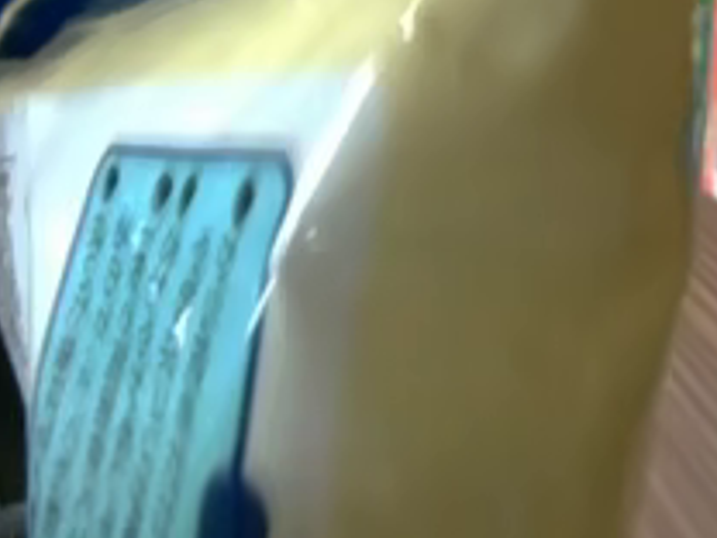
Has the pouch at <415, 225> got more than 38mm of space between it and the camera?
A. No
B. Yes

B

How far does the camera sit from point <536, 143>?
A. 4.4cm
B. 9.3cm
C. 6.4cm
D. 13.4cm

C

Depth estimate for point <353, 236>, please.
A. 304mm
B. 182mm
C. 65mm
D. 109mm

C

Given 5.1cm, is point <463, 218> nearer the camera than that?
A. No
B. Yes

A

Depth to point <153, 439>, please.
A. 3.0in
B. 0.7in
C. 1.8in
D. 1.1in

A

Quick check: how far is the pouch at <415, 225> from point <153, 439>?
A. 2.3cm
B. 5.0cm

A

